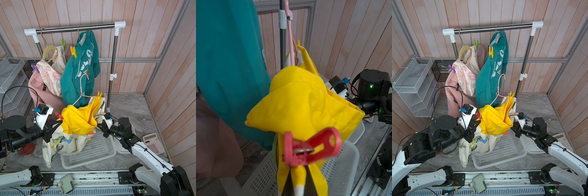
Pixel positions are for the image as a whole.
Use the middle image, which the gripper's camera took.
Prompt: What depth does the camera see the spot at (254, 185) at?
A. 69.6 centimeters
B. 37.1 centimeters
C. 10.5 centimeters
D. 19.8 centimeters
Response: B

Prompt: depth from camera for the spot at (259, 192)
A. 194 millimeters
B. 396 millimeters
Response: B

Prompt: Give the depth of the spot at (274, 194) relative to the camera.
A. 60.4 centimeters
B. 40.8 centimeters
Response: B

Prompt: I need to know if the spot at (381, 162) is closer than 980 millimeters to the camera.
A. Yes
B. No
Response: A

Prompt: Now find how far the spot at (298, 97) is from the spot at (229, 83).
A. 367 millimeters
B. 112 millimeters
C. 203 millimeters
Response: B

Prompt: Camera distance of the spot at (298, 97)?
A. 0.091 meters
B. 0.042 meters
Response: A

